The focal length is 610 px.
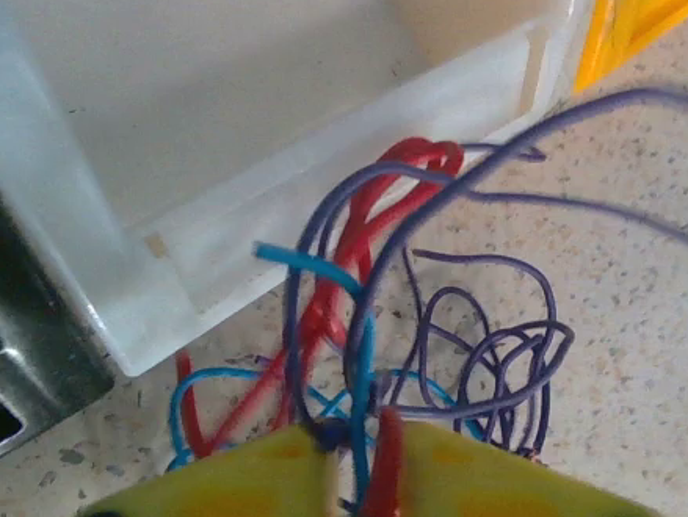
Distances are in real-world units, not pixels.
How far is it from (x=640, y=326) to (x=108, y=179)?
159 millimetres

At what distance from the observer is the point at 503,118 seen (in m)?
0.138

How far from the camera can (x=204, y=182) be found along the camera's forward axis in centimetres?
14.5

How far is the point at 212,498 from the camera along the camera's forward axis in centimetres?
7.2

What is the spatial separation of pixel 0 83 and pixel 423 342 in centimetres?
12.1

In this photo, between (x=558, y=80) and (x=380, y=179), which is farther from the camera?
(x=558, y=80)

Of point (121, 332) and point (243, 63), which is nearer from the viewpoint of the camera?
point (121, 332)

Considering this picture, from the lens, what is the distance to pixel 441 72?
0.398ft

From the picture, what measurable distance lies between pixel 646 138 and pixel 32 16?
183 mm

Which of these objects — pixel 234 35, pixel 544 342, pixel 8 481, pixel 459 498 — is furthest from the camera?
pixel 544 342

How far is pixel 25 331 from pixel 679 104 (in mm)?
210

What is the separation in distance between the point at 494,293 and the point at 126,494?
123 mm

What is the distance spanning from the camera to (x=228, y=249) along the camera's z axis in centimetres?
10.7

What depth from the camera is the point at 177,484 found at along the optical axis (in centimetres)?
7.2

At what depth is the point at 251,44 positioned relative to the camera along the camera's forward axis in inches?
5.98

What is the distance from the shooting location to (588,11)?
128 millimetres

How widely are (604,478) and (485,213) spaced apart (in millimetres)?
85

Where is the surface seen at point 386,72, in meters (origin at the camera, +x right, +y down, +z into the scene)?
(0.012, -0.051, 0.164)

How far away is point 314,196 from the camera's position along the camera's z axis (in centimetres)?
11.3

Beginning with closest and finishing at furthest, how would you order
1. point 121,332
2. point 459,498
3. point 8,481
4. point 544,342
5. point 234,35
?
point 459,498 → point 121,332 → point 8,481 → point 234,35 → point 544,342

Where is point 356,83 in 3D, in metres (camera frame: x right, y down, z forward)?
(0.003, -0.047, 0.161)

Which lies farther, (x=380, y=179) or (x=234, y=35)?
(x=234, y=35)

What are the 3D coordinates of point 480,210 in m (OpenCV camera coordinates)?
(0.039, -0.014, 0.173)
